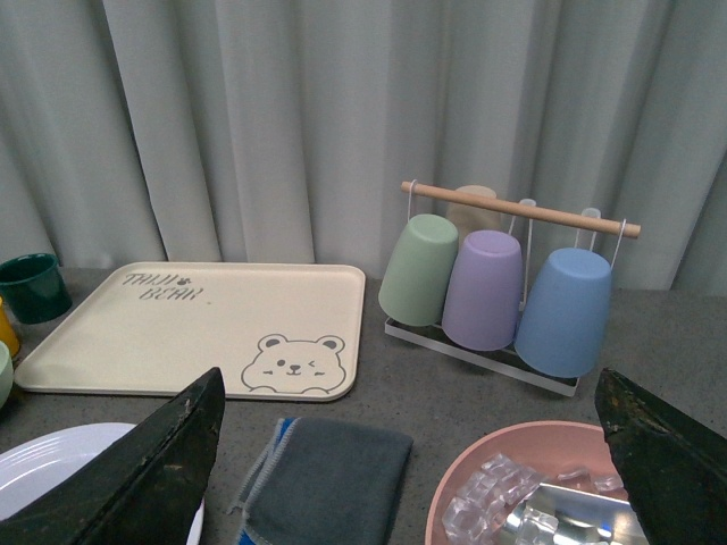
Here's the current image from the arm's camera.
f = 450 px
### Which one is less deep in the scene, the cup rack at (489,361) or point (185,491)?
Point (185,491).

### From this vantage point, how far off is point (695,78)?
53.5 cm.

### For my depth test, please say which of point (17,400) and point (35,179) is the farther object.
Point (35,179).

### distance camera point (202,111)
59.5 cm.

### depth from camera for point (524,43)
51.1 cm.

